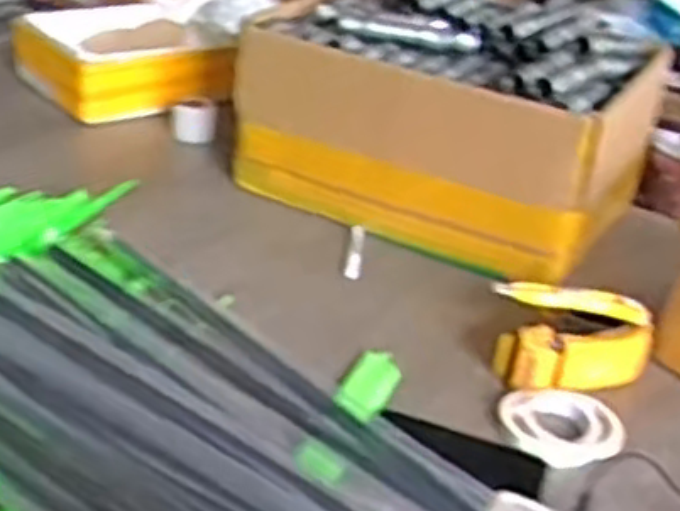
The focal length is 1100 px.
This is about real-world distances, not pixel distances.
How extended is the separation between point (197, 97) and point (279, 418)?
2.167 ft

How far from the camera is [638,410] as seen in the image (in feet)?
3.631

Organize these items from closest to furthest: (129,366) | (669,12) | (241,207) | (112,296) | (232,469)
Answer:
(232,469) < (129,366) < (112,296) < (241,207) < (669,12)

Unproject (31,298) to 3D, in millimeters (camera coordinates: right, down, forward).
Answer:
(-292, 41, 1045)

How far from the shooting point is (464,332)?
1099mm

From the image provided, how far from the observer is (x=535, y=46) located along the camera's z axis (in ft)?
4.228

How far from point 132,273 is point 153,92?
412mm

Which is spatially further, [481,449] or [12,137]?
[12,137]

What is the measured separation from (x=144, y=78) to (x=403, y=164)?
417mm

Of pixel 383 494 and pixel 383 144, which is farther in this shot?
pixel 383 144

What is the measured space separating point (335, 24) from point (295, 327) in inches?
15.06

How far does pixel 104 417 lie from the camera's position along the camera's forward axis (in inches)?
36.05

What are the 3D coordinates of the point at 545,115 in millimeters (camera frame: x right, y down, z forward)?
(214, -145, 1138)

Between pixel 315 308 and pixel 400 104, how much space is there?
0.256 meters

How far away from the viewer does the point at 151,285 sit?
3.757ft

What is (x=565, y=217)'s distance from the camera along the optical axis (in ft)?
3.803

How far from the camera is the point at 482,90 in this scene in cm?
117.5

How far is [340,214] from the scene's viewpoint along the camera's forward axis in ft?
4.325

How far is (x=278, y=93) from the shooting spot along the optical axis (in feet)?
4.306

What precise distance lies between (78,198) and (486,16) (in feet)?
1.751

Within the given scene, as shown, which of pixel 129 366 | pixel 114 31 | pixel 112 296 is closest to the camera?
pixel 129 366

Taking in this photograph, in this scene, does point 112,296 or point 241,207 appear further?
point 241,207

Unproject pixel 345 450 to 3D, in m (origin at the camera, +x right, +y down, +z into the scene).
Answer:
(0.005, 0.166, 0.940)
